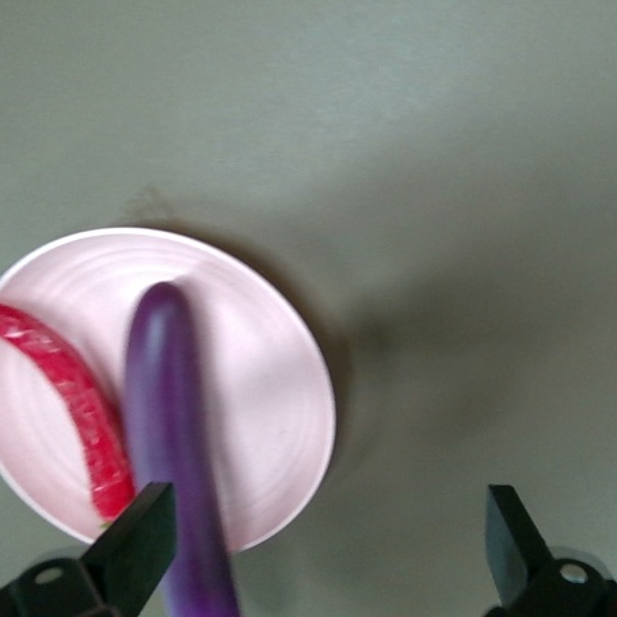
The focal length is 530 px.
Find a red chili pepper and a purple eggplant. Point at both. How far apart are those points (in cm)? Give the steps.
Red chili pepper: pixel (50, 351), depth ≈ 27.2 cm
Purple eggplant: pixel (164, 414), depth ≈ 26.7 cm
Offset in the image plane ≈ 6.9 cm
Depth offset = 27.2 - 26.7 = 0.5 cm
Straight-line distance = √(offset in the image plane² + depth offset²) = √(6.9² + 0.5²) = 6.9 cm
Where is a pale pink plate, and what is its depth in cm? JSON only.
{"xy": [270, 410], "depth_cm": 29.2}
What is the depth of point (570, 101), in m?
0.249
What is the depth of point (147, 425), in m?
0.266
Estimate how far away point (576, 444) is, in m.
0.300
